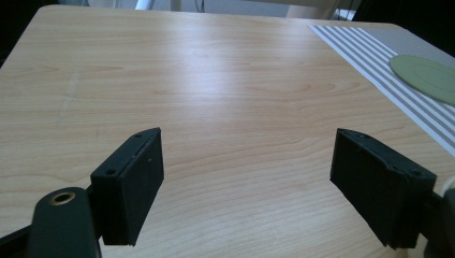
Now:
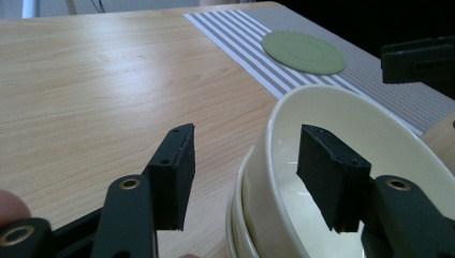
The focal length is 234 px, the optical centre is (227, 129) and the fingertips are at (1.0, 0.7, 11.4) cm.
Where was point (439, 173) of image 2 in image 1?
out of view
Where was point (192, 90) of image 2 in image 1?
[329, 98]
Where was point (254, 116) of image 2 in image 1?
[394, 135]
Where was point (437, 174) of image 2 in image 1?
out of view
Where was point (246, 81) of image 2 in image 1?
[380, 99]
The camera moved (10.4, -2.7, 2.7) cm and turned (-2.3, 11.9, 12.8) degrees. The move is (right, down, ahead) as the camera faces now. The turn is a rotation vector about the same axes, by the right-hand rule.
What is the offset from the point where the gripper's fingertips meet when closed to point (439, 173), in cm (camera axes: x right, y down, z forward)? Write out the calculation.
In image 1: out of view, so can't triangulate
Depth ~ 13.9 cm
Right of the camera = (x - centre x) * depth / focal length = (439 - 227) * 13.9 / 234 = 12.6 cm
Down from the camera = (y - centre y) * depth / focal length = (173 - 129) * 13.9 / 234 = 2.6 cm
Offset = (right, down, depth) - fingertips = (12.6, 2.6, 13.9) - (1.0, 0.7, 11.4) = (11.6, 1.9, 2.5) cm
Between the fingers? no
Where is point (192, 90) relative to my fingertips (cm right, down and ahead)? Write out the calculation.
In image 1: (329, 98)
Lens distortion: small
Without the rotation = (329, 98) rotated by (2.3, -11.9, -12.8) degrees = (266, 75)
Parallax in x = 266 - 192 = 74 px
Pixels from centre = 266 - 227 = 39 px
Depth = (focal length * move right - pixels from centre * move ahead) / parallax = (234 * 10.4 - 39 * 2.7) / 74 = (2433.6 - 105.3) / 74 = 2328.3 / 74 = 31.5 cm
Right of the camera = (x - centre x) * depth / focal length = (192 - 227) * 31.5 / 234 = -4.7 cm
Down from the camera = (y - centre y) * depth / focal length = (90 - 129) * 31.5 / 234 = -5.2 cm
Offset = (right, down, depth) - fingertips = (-4.7, -5.2, 31.5) - (1.0, 0.7, 11.4) = (-5.7, -5.9, 20.1) cm
Between the fingers? no
